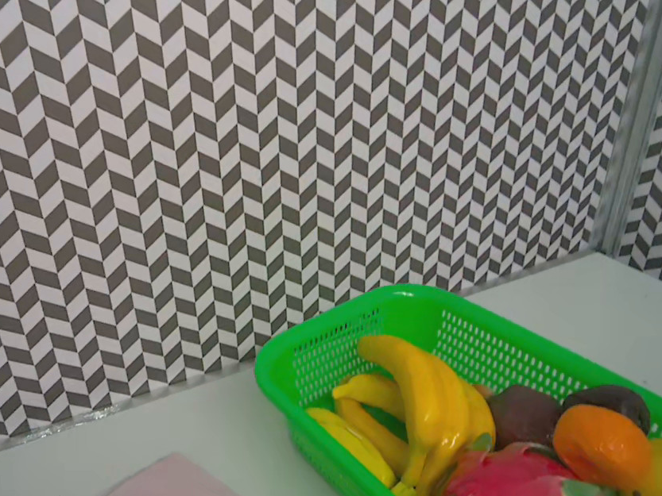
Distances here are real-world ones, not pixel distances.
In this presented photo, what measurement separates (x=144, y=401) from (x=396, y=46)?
50.7 cm

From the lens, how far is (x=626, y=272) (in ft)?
2.97

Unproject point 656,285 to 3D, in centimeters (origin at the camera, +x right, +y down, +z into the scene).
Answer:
(44.7, 5.0, 87.1)

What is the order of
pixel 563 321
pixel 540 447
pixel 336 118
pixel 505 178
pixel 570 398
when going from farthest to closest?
pixel 505 178 > pixel 563 321 > pixel 336 118 > pixel 570 398 > pixel 540 447

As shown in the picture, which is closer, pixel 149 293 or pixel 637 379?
pixel 149 293

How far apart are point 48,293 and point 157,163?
0.616 feet

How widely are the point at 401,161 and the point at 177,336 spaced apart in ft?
1.19

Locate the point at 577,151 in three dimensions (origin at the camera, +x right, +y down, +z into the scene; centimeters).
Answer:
(35.3, -13.5, 89.9)

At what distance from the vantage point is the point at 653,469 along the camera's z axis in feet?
1.48

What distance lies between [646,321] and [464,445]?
42.6 cm

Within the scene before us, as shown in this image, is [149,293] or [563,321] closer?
[149,293]

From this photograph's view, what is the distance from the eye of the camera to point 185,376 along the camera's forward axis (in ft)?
2.24

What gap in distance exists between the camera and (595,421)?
17.55 inches

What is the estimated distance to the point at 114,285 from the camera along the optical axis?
1.932 feet

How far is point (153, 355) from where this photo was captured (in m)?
0.65

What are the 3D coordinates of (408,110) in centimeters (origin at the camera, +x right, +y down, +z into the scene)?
(9.0, -16.0, 71.4)

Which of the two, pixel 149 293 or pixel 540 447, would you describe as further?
pixel 149 293

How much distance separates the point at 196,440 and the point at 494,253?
1.780ft

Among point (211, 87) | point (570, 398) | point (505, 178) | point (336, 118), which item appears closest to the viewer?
point (570, 398)

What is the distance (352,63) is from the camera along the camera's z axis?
0.65m

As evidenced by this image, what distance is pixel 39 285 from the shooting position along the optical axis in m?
0.54

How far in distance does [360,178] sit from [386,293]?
0.15m

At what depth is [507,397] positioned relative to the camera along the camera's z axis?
554 millimetres
